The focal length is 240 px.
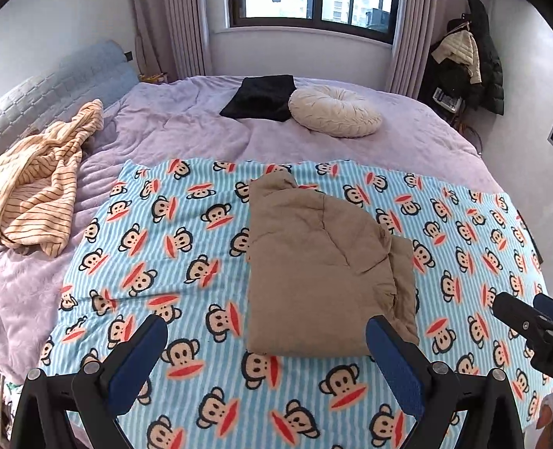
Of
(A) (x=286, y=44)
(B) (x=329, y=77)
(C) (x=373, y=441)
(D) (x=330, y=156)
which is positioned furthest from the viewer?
(B) (x=329, y=77)

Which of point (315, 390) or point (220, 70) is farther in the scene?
point (220, 70)

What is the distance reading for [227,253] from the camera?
495 mm

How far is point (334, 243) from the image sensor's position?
39.3cm

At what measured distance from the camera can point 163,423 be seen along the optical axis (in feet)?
0.84

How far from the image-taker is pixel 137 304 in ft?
1.35

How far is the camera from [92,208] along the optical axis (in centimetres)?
54.7

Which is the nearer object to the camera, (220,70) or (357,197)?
(357,197)

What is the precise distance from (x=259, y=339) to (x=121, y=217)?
46.1 cm

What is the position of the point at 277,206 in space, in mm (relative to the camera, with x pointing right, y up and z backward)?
(1, 34, -448)

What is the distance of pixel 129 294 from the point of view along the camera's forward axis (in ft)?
1.33

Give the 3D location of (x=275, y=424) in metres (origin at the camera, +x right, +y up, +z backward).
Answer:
(0.002, -0.305, -0.273)

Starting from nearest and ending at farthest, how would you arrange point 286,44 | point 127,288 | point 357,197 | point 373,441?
point 373,441 < point 127,288 < point 357,197 < point 286,44

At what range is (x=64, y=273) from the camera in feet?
1.35

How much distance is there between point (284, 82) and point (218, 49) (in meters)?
0.95

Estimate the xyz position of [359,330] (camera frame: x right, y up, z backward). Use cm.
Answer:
(12.1, -14.9, -30.6)

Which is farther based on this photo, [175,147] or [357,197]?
[175,147]

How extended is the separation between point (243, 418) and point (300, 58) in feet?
6.89

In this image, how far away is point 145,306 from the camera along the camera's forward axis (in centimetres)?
41.2

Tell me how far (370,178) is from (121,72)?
1.53 metres

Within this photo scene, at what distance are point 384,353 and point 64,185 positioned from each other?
83.4cm

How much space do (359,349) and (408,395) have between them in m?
0.28

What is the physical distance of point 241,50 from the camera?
1535 millimetres
